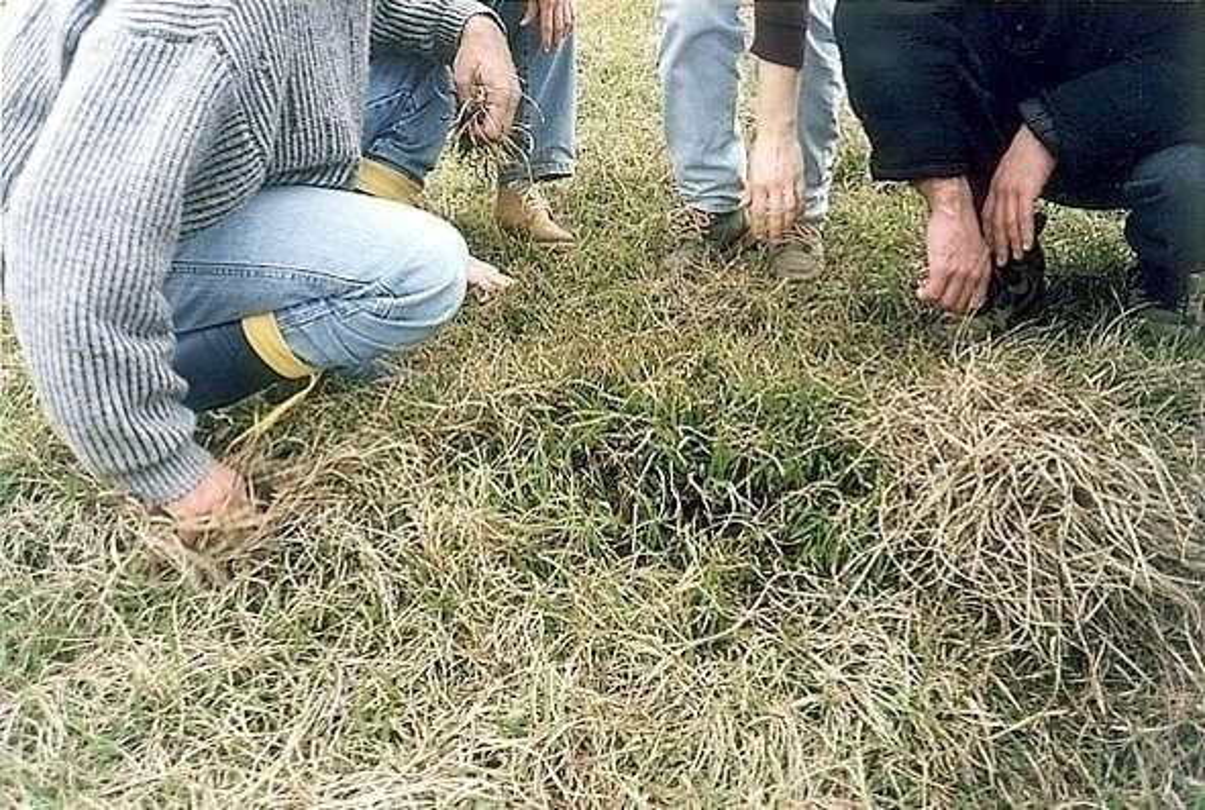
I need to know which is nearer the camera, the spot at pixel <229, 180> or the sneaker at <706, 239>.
spot at pixel <229, 180>

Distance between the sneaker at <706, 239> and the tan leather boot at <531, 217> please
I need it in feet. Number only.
0.9

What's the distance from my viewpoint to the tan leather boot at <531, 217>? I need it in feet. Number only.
12.0

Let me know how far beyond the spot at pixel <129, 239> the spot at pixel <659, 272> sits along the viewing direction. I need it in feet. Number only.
2.5

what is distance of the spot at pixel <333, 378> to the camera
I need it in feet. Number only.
10.5

